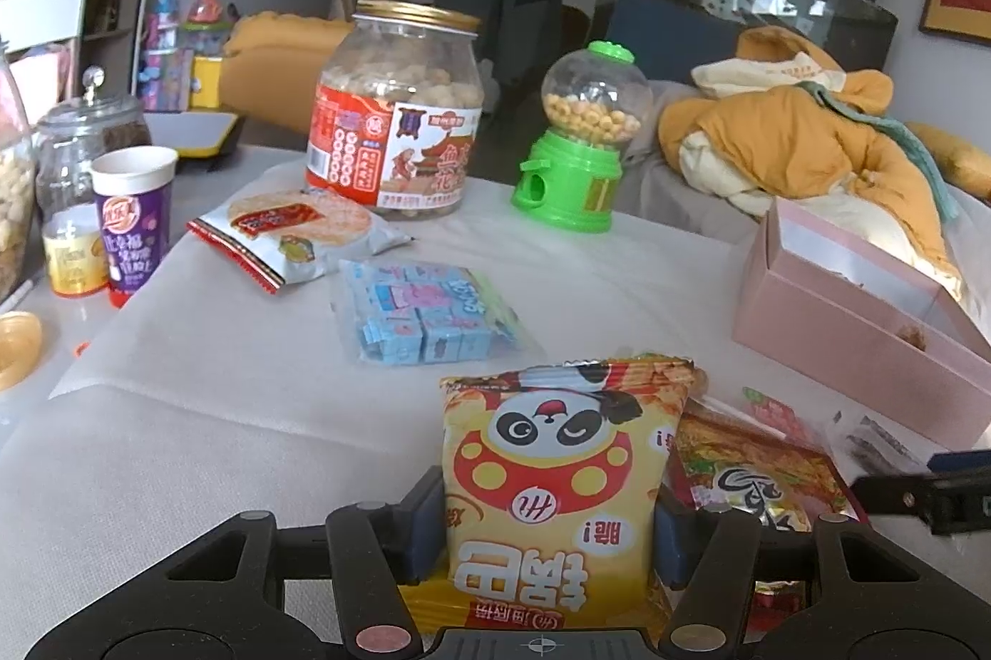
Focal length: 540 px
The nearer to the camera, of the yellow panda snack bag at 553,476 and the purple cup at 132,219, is the yellow panda snack bag.
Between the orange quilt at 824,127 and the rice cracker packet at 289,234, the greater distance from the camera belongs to the orange quilt.
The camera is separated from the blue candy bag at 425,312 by 22 cm.
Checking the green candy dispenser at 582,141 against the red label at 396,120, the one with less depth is the red label.
